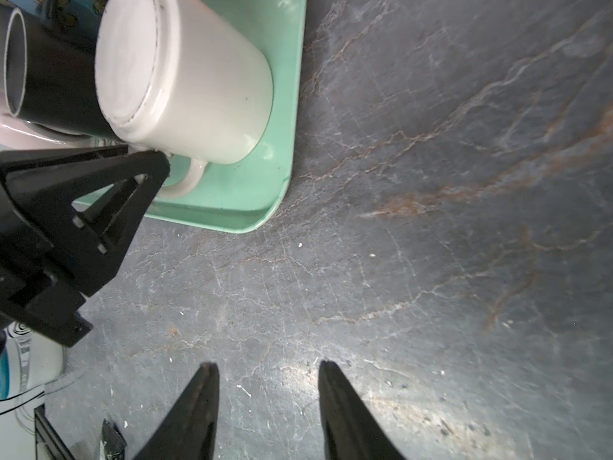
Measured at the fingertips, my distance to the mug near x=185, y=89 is 5.1 inches.
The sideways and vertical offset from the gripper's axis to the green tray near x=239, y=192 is 1.0 inches left and 0.8 inches up.
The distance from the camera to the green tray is 7.9 inches.
